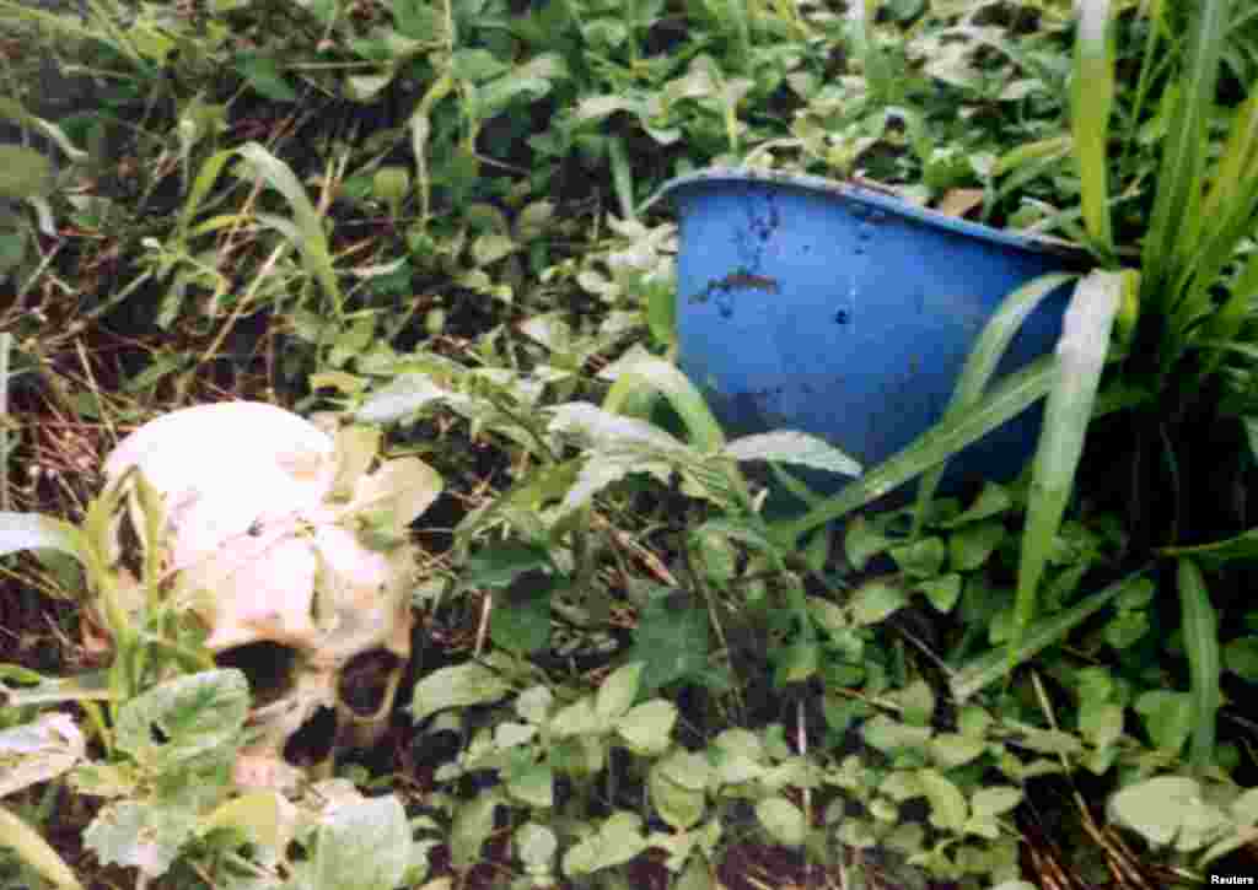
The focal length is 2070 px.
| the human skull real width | 149 millimeters |
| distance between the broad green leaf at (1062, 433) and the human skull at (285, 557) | 397 millimeters |
